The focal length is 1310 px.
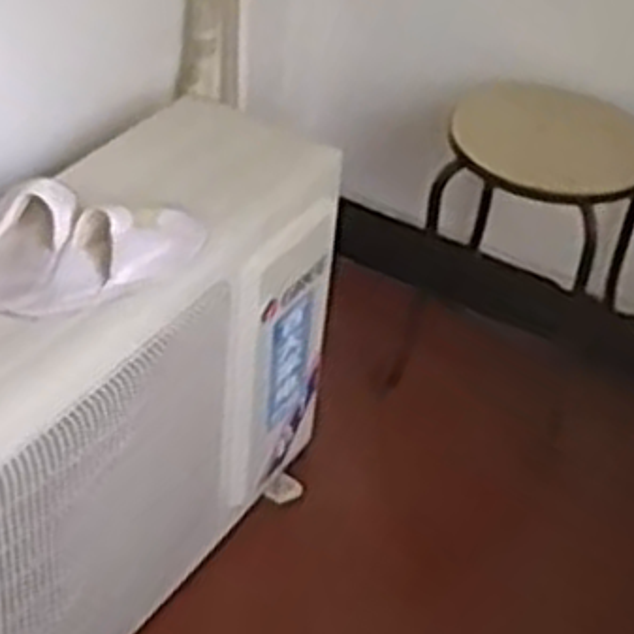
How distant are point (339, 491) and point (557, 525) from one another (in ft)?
1.112

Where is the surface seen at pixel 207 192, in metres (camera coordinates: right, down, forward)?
(-0.138, -0.157, 1.641)

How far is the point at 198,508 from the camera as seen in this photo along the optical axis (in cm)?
174.9

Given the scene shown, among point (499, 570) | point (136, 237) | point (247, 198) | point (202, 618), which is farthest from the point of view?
point (499, 570)

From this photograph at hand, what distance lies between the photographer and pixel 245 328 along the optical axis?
1.651 m

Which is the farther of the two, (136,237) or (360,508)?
(360,508)

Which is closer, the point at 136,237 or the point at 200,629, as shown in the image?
the point at 136,237

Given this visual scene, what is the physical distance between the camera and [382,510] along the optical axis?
6.750 ft

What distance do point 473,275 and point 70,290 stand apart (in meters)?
0.947

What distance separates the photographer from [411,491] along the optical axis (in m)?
2.076

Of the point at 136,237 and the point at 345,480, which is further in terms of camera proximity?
the point at 345,480

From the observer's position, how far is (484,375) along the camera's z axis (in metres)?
2.151

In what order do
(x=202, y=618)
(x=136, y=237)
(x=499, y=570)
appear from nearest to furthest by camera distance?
1. (x=136, y=237)
2. (x=202, y=618)
3. (x=499, y=570)

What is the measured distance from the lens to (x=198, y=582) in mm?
1839

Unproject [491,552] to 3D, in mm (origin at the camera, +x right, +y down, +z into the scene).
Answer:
(267, 360, 2051)

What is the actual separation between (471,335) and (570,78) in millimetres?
448

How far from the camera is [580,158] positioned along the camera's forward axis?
1875 mm

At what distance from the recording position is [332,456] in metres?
2.074

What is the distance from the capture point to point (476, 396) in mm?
2141

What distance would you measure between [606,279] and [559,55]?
37.9 centimetres

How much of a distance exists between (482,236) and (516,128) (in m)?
0.335

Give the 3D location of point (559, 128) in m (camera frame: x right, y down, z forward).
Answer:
(0.347, -0.270, 1.879)

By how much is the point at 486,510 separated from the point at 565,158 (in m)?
0.567
